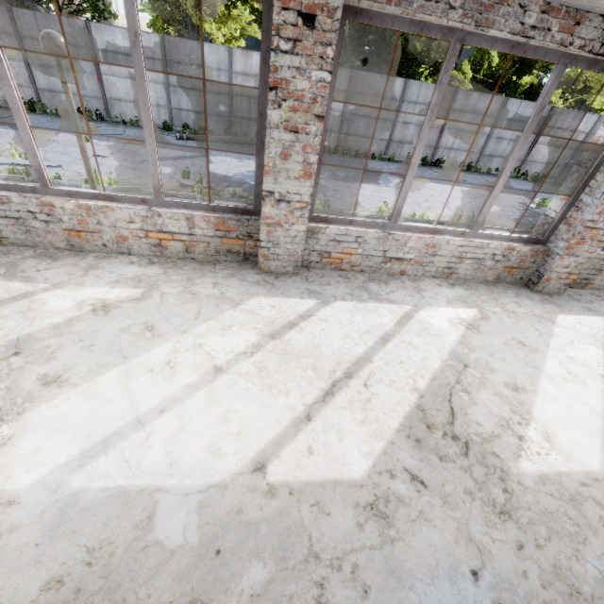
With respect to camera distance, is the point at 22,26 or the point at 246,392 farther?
the point at 22,26

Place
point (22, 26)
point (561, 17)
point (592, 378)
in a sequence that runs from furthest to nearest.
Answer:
1. point (22, 26)
2. point (592, 378)
3. point (561, 17)

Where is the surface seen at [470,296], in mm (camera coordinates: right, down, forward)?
(2569, -79, 4605)

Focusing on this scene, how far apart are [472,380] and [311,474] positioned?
2.07m

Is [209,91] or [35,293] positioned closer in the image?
[35,293]

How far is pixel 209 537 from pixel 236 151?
15.0 metres

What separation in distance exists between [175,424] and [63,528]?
832 mm

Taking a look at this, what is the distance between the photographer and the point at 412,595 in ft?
5.98

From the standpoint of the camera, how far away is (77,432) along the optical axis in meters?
2.28

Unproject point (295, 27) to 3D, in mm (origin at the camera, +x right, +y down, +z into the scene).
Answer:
(-55, -2470, 2721)

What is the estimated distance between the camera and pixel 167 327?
324 cm

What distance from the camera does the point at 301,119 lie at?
3.17m

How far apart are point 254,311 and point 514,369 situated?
3.11m

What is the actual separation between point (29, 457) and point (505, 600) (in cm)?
326

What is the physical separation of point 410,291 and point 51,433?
4.29 m

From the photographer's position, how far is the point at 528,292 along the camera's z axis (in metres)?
4.98

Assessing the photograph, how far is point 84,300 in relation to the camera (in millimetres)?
3383

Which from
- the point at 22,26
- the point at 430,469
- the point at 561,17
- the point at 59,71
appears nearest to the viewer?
the point at 430,469

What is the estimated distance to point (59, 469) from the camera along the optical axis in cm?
208

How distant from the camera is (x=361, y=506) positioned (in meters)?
2.16

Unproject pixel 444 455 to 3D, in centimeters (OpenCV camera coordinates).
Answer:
(121, 130, 255)

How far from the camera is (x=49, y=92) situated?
14.5m

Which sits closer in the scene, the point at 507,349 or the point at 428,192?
the point at 507,349
